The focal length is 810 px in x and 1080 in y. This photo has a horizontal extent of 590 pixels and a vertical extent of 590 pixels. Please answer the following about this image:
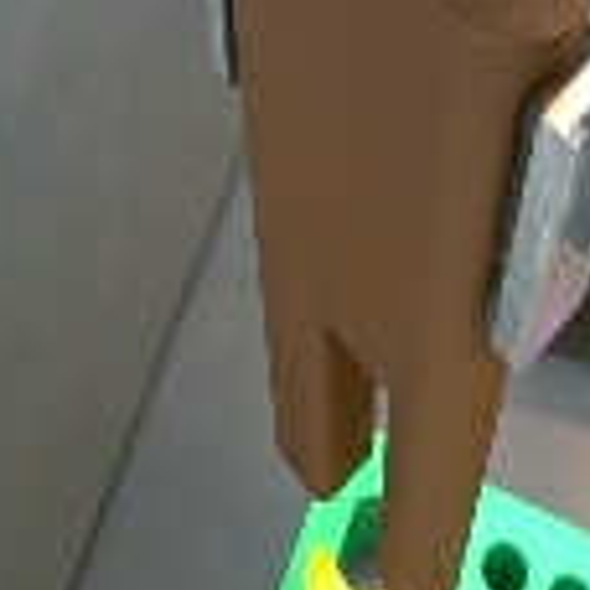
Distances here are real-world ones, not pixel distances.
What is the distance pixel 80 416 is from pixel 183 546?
0.249ft

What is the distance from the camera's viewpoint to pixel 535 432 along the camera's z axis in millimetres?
460

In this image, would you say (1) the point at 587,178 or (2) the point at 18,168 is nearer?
(1) the point at 587,178

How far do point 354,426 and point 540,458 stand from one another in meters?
0.26

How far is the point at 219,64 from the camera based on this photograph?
0.553 feet

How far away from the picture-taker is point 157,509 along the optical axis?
44.5 cm

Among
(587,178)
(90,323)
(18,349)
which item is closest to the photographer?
(587,178)

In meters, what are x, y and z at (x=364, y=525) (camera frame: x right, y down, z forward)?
(0.036, 0.088, 0.408)

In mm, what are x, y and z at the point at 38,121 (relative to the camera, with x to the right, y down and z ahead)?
(-139, -71, 448)

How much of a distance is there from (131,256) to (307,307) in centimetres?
30.9

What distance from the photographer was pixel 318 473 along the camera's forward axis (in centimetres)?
23.4

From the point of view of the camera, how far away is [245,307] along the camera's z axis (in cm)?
50.5

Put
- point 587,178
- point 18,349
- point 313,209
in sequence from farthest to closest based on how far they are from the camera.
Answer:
point 18,349 > point 313,209 > point 587,178

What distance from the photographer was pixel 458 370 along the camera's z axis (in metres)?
0.15

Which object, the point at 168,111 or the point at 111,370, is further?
the point at 168,111

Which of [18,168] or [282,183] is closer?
[282,183]

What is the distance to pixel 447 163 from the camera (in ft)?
0.39

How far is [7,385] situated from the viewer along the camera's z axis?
0.41 meters

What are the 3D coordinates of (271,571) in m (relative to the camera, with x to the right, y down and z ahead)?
(-0.012, 0.110, 0.426)

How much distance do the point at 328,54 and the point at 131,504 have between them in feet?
1.14

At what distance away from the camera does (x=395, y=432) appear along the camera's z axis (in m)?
0.18

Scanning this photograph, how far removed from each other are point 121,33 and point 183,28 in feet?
0.17

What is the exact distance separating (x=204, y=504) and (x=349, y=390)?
248mm
